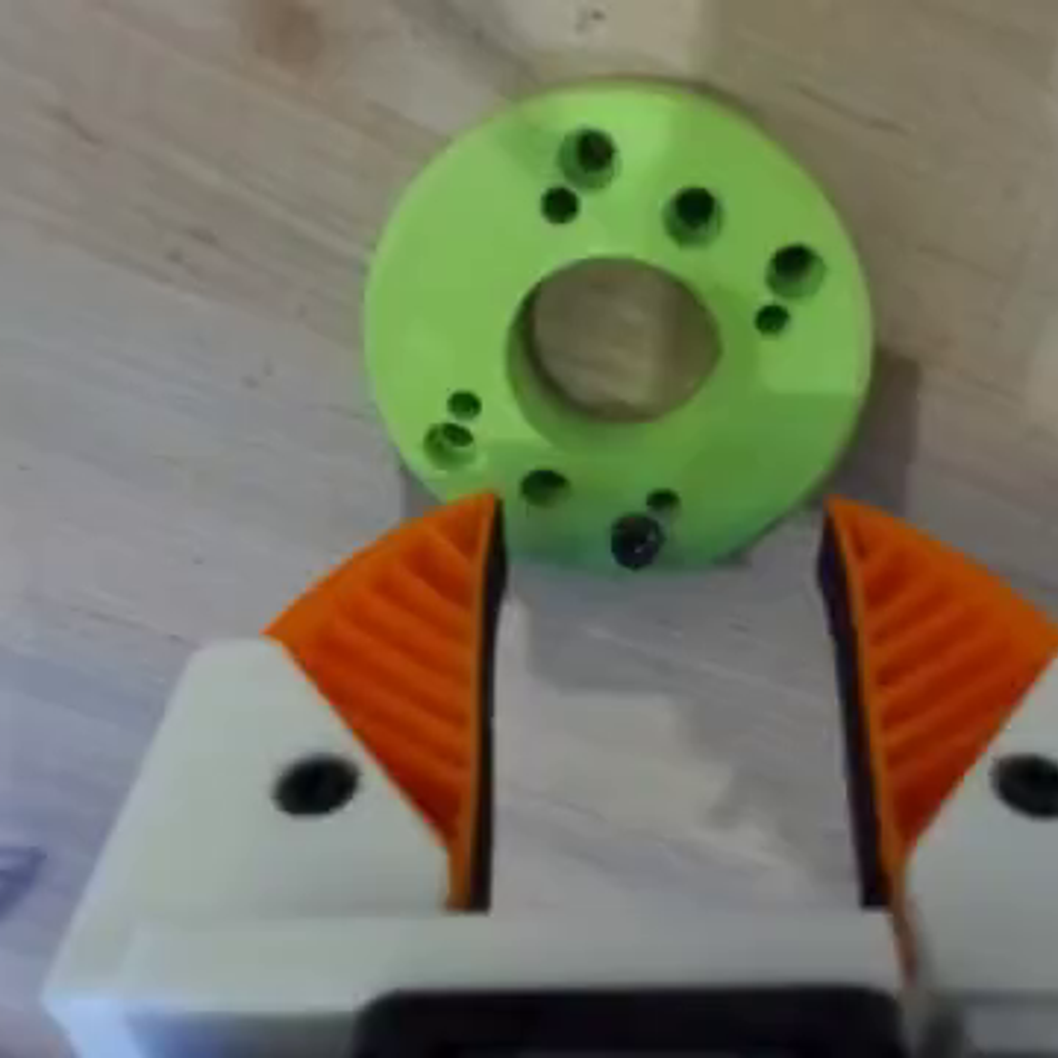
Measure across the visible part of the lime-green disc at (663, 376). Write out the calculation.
True span ~ 8.5 cm
Endpoints: (442, 155), (793, 506)
Apparent span = sqrt((793 - 442)**2 + (506 - 155)**2) = 496 px
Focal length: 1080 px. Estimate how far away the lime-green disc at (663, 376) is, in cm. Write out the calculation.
Depth = focal length * true span / apparent span = 1080 * 8.5 / 496 = 18.5 cm
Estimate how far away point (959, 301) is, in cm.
19.9
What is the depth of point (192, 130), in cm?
18.6
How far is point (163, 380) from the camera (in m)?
0.207
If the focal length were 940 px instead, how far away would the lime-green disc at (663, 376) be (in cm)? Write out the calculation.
Depth = focal length * true span / apparent span = 940 * 8.5 / 496 = 16.1 cm
